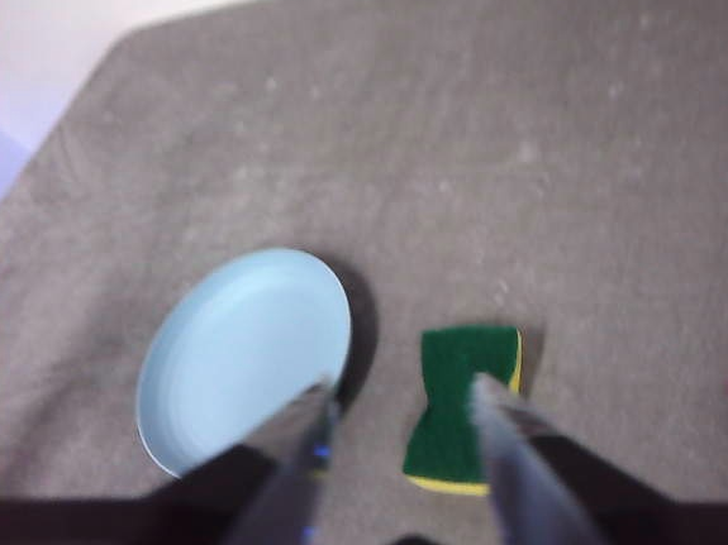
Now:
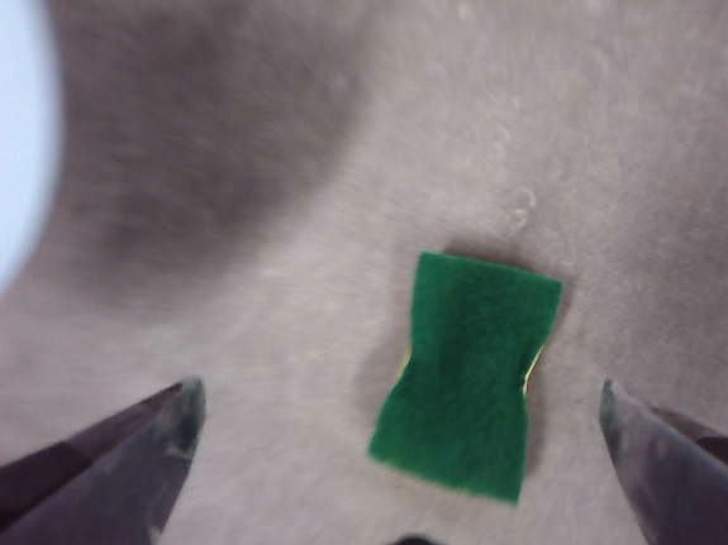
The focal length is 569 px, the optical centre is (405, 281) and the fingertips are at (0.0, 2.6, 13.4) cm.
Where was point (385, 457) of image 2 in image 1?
[413, 473]
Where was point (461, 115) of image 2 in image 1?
[450, 248]
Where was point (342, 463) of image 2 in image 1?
[397, 496]
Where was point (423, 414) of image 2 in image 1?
[436, 437]
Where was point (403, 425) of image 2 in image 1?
[423, 448]
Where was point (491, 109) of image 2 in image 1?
[469, 239]
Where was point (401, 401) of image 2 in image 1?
[422, 433]
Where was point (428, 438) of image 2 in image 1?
[440, 452]
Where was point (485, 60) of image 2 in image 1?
[461, 211]
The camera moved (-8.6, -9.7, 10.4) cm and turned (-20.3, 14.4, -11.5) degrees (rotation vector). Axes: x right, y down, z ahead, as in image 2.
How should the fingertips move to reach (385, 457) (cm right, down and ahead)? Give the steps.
In image 1: (413, 473)
Lens distortion: small
Corrected for the turn = (413, 473) rotated by (20.3, -14.4, 11.5) degrees = (252, 251)
Parallax in y = 251 - 457 = -206 px
Pixels from centre = 251 - 281 = -30 px
Depth = (focal length · move down - pixels from centre · move ahead) / parallax = (569 · (-9.7) - (-30) · 10.4) / (-206) = (-5519.3 - (-312)) / (-206) = -5207.3 / (-206) = 25.3 cm
Right of the camera = (x - centre x) · depth / focal length = (385 - 405) · 25.3 / 569 = -0.9 cm
Down from the camera = (y - centre y) · depth / focal length = (457 - 281) · 25.3 / 569 = 7.8 cm
From the fingertips = (right, down, depth) - fingertips = (-0.9, 7.8, 25.3) - (0.0, 2.6, 13.4) = (-0.9, 5.2, 11.9) cm
Between the fingers? no
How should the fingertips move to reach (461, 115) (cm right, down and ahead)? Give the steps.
In image 1: (450, 248)
Lens distortion: small
Corrected for the turn = (450, 248) rotated by (20.3, -14.4, 11.5) degrees = (331, 27)
Parallax in x = 331 - 461 = -130 px
Pixels from centre = 331 - 405 = -74 px
Depth = (focal length · move right - pixels from centre · move ahead) / parallax = (569 · (-8.6) - (-74) · 10.4) / (-130) = (-4893.4 - (-769.6)) / (-130) = -4123.8 / (-130) = 31.7 cm
Right of the camera = (x - centre x) · depth / focal length = (461 - 405) · 31.7 / 569 = 3.1 cm
Down from the camera = (y - centre y) · depth / focal length = (115 - 281) · 31.7 / 569 = -9.2 cm
From the fingertips = (right, down, depth) - fingertips = (3.1, -9.2, 31.7) - (0.0, 2.6, 13.4) = (3.1, -11.8, 18.3) cm
Between the fingers? no
